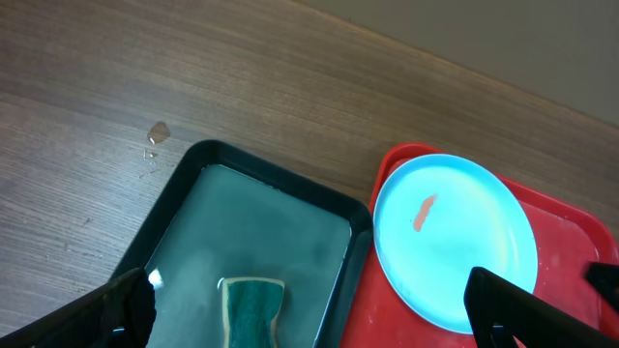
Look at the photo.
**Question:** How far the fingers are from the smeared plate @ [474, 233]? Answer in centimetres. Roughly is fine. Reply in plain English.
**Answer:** Approximately 32 centimetres.

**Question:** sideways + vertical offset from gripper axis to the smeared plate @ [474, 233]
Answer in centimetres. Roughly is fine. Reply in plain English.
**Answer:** In the gripper's own frame, pointing the fingers straight at the smeared plate @ [474, 233] calls for a shift of 18 centimetres to the right and 14 centimetres down.

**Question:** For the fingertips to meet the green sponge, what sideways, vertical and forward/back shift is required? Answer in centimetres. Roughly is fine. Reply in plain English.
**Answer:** To get to the green sponge: 5 centimetres to the left, 14 centimetres down and 12 centimetres forward.

